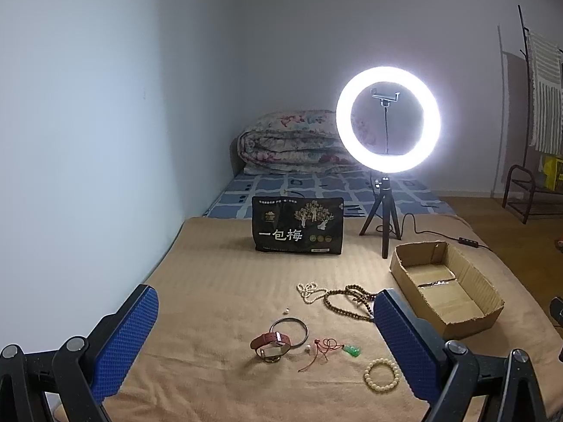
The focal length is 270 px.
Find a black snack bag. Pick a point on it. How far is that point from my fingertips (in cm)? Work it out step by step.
Where the fingertips would meet: pixel (263, 284), depth ≈ 13.1 cm
Black snack bag: pixel (294, 224), depth ≈ 67.5 cm
Forward = object depth - fingertip depth = 67.5 - 13.1 = 54.4 cm
Right of the fingertips ≈ 8.0 cm
Down from the fingertips ≈ -0.9 cm
Straight-line distance = √(forward² + right² + down²) = √(54.4² + 8.0² + (-0.9)²) = 55.0 cm
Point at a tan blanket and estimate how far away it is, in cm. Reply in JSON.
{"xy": [198, 408], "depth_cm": 30.7}
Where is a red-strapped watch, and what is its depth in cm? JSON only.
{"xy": [273, 340], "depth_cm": 37.4}
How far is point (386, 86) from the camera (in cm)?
53.0
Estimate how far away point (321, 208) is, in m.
0.650
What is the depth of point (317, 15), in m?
1.396
